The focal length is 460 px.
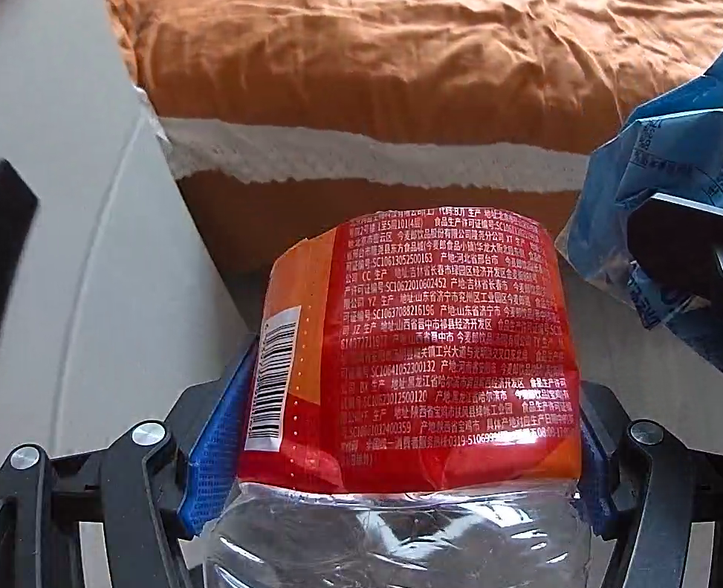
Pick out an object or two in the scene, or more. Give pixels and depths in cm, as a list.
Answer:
- crushed plastic bottle [400, 568]: 7.0 cm
- red-and-orange label [420, 331]: 8.1 cm

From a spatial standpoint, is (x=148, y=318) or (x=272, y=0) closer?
(x=148, y=318)

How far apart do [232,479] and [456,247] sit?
6.5 centimetres

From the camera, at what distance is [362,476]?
7.3 cm

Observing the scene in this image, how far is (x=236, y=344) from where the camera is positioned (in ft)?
1.957

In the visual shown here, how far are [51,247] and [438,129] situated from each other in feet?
1.412

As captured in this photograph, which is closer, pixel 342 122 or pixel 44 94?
pixel 44 94

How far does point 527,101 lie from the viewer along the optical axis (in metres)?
0.478

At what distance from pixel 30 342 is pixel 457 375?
196 millimetres

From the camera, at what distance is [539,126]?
49.6 cm

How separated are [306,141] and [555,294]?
46.9 centimetres

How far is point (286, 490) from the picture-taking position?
0.250ft

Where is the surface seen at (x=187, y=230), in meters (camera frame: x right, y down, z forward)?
(-0.160, -0.054, 0.398)

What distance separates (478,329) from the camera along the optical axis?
0.268 feet

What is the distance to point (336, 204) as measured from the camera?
0.623m

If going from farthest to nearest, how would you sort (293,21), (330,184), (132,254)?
(330,184), (293,21), (132,254)

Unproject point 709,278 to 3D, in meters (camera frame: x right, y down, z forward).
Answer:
(0.062, -0.001, 0.065)

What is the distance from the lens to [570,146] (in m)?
0.517
